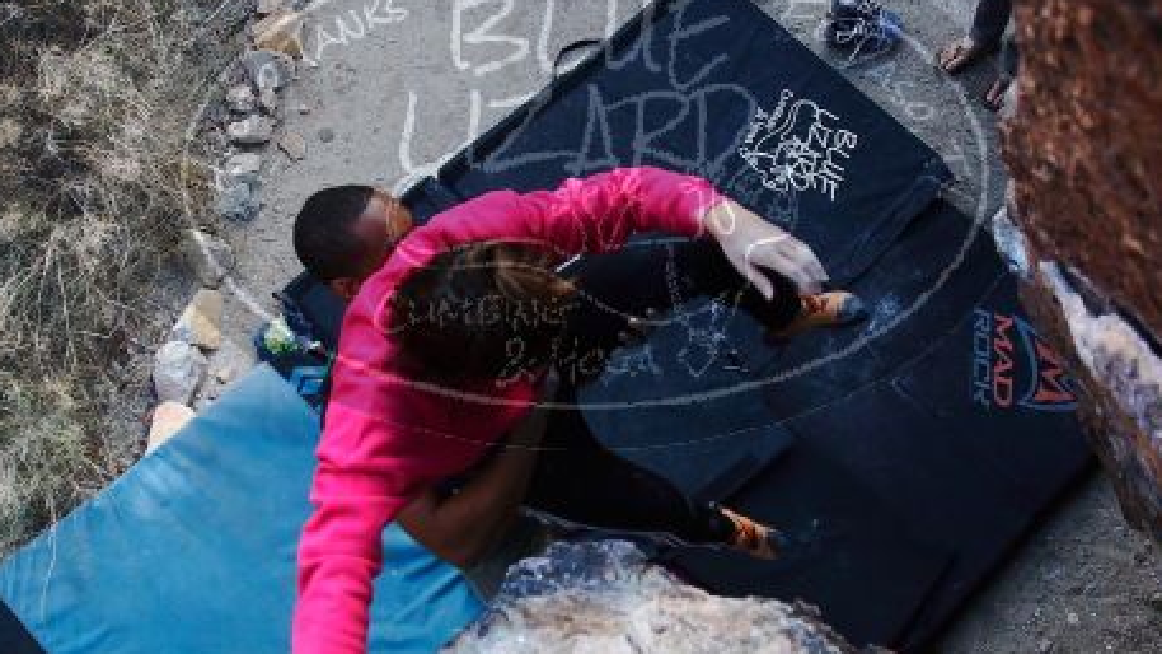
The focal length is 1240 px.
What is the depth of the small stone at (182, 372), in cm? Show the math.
Endpoints: (179, 340), (179, 403)
True size ≈ 17.4 cm
Size in pixels = 403 − 340 = 63 px
Depth = focal length × true size / size in pixels = 1240 × 17.4 / 63 = 342.5 cm
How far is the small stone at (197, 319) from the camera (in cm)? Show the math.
Endpoints: (202, 287), (202, 350)
True size ≈ 17.8 cm
Size in pixels = 350 − 287 = 63 px
Depth = focal length × true size / size in pixels = 1240 × 17.8 / 63 = 350.3 cm
